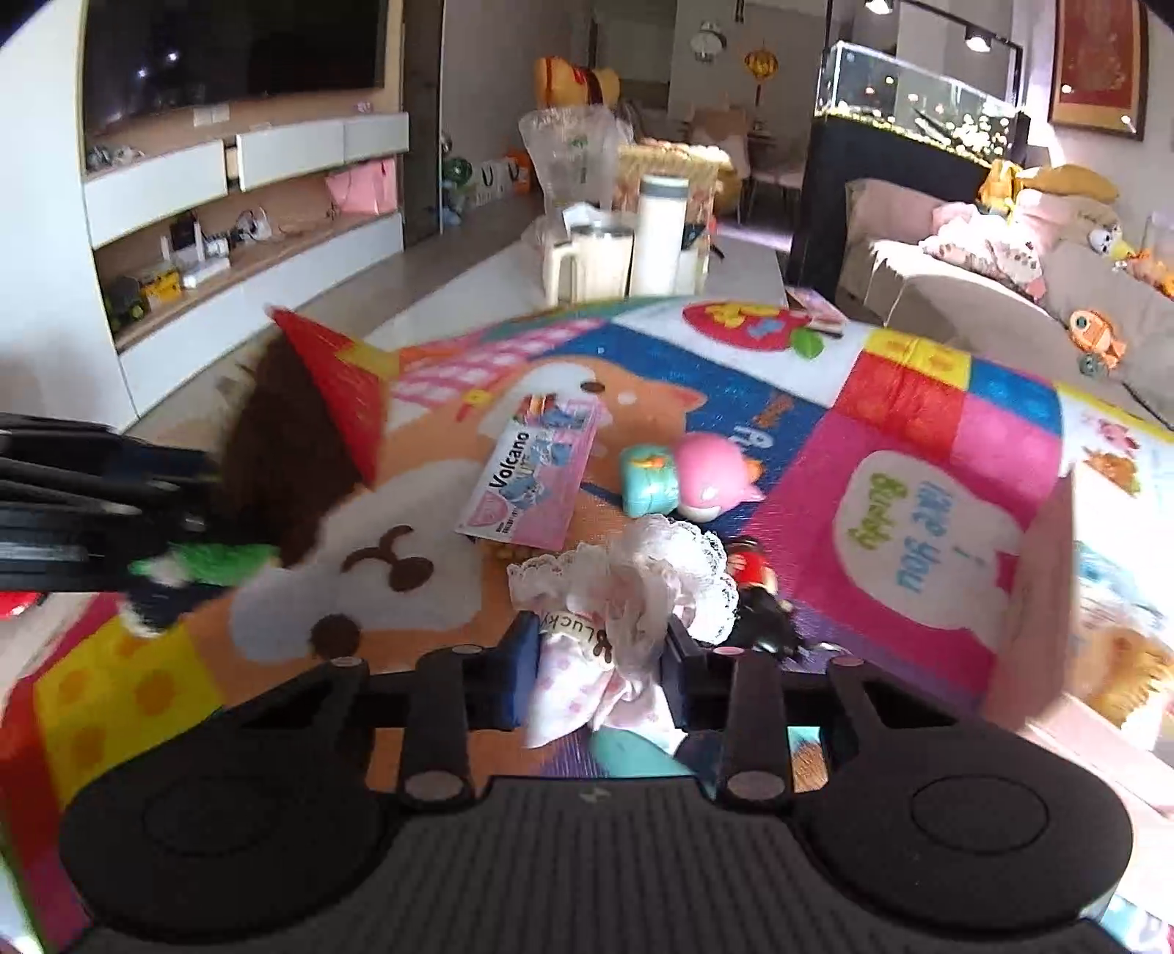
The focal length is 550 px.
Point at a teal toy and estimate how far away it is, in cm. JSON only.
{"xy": [646, 483], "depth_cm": 24.8}
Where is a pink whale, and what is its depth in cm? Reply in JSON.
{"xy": [712, 478], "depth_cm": 24.7}
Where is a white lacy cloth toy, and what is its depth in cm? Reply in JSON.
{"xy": [624, 586], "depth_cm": 13.1}
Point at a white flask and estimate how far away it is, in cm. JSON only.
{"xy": [662, 236], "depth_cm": 66.5}
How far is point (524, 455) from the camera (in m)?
0.26
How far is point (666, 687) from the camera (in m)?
0.11
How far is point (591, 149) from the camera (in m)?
0.84
